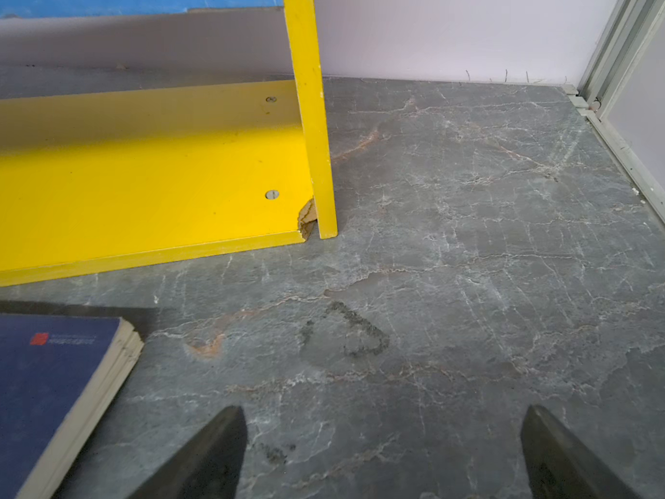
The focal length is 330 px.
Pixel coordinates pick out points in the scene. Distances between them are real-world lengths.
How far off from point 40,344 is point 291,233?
0.130 m

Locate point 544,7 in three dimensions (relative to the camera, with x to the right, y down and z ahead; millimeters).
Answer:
(239, -256, 326)

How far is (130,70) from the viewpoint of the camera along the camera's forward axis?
0.405 meters

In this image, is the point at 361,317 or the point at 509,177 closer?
the point at 361,317

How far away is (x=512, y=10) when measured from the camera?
334 millimetres

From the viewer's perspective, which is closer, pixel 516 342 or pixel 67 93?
pixel 516 342

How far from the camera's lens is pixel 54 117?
321 millimetres

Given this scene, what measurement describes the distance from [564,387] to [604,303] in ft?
0.212

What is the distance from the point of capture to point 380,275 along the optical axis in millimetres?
208

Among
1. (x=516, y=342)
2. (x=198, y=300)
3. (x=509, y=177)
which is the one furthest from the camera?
(x=509, y=177)

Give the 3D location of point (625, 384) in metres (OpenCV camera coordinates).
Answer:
(0.156, 0.067, 0.153)

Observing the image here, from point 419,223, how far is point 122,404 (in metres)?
0.195

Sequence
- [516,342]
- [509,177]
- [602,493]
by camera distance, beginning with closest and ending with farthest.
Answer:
[602,493]
[516,342]
[509,177]

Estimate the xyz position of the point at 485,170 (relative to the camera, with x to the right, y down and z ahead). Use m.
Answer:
(0.132, -0.064, 0.260)

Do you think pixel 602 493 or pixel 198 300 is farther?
pixel 198 300

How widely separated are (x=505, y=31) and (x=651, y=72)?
15.6cm

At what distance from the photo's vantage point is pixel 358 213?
0.241 meters

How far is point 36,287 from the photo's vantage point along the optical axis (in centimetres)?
22.6

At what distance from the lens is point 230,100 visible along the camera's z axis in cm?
32.2

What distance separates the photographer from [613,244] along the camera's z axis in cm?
20.4

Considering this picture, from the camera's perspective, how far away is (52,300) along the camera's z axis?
8.65 inches

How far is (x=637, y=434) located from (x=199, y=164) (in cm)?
31.5

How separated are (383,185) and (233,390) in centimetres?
16.7
